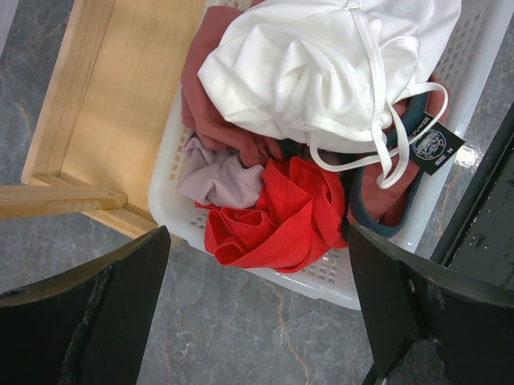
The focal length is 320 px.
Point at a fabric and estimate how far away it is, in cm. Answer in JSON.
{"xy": [291, 228], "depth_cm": 28.0}
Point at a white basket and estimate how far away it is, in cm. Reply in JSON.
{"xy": [464, 66], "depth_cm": 27.5}
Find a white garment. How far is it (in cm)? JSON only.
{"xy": [313, 72], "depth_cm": 21.5}
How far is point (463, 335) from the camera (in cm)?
6.4
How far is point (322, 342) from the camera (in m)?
0.403
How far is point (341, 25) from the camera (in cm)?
22.3
